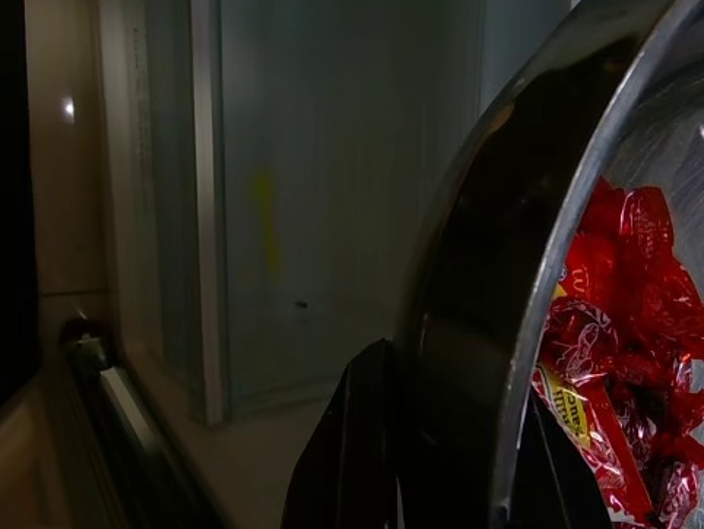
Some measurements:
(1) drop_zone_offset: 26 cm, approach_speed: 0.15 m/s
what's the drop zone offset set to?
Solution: The drop zone offset is 26 cm.
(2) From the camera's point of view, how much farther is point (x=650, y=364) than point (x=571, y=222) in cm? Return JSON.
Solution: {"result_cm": 6.6}
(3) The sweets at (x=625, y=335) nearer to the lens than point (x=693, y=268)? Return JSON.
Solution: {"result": true}
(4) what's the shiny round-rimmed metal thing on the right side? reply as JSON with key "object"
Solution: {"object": "metal bowl"}
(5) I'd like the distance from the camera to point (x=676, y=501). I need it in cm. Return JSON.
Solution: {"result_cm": 13.8}
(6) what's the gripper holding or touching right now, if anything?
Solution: the rim of a metal bowl
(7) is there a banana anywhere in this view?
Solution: no, none visible
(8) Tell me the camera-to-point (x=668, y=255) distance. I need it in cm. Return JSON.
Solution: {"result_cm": 12.5}
